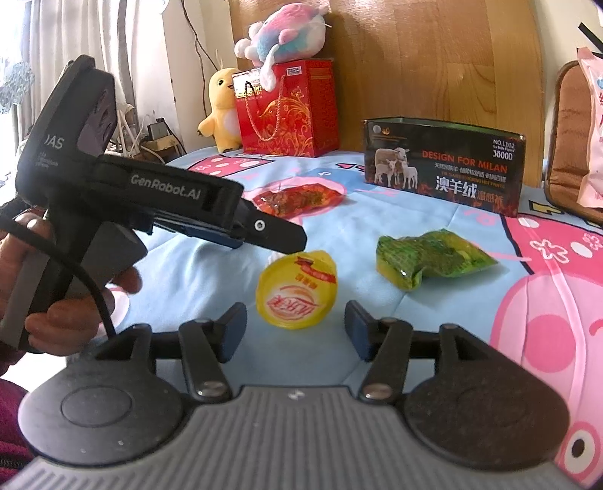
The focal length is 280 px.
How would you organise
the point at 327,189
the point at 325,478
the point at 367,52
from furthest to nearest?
the point at 367,52
the point at 327,189
the point at 325,478

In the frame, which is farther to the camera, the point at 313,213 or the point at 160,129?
the point at 160,129

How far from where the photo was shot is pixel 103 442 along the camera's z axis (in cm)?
3.4

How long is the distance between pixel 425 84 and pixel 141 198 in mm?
498

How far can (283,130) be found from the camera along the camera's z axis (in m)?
0.54

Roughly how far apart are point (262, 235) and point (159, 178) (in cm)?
5.9

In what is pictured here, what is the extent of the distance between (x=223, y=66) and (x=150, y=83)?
30.4 centimetres

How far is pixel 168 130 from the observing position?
76.8 cm

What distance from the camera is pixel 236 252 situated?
0.24 m

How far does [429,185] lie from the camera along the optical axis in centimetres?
29.3

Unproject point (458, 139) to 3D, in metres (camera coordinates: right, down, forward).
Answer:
(0.173, -0.107, 0.246)

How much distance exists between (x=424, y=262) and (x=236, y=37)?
0.79 meters

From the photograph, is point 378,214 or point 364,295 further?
point 378,214

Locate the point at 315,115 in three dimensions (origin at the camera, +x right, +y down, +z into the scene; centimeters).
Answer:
(4.0, -23.7, 49.3)

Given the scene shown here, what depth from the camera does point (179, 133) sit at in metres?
0.78

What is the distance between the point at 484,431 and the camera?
3.6 centimetres

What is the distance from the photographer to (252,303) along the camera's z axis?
181 mm

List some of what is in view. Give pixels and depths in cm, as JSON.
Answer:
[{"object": "orange-red snack packet", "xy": [298, 199], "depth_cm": 30.6}, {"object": "red gift bag", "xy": [286, 109], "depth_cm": 50.6}, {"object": "yellow plush duck", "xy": [222, 109], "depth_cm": 61.4}, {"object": "green snack packet", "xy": [430, 258], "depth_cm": 17.6}]
